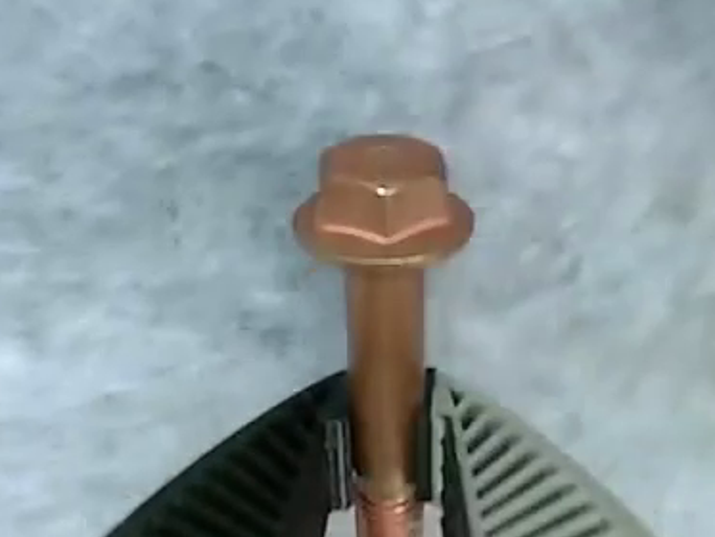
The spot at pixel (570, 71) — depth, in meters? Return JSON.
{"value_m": 0.107}
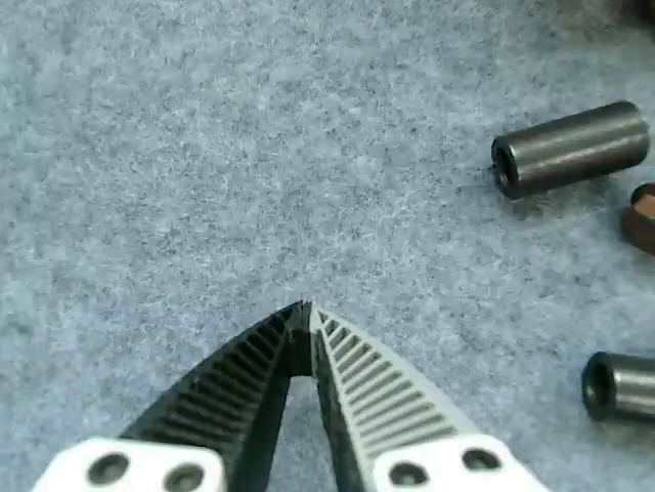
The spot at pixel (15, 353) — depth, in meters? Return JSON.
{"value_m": 0.136}
